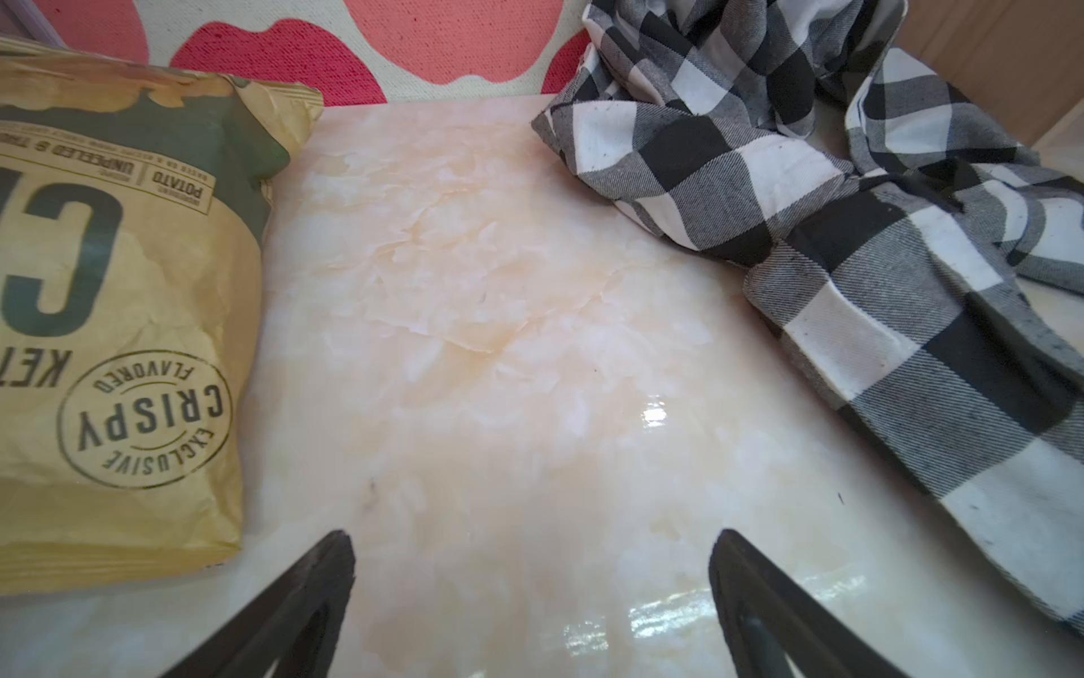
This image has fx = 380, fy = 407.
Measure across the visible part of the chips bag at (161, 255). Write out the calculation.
Actual span: about 21.4 cm
Edge pixels: (161, 68), (161, 576)
Apparent span = 576 - 68 = 508 px
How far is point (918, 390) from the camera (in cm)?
14.4
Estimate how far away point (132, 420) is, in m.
0.127
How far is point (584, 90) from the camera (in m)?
0.279
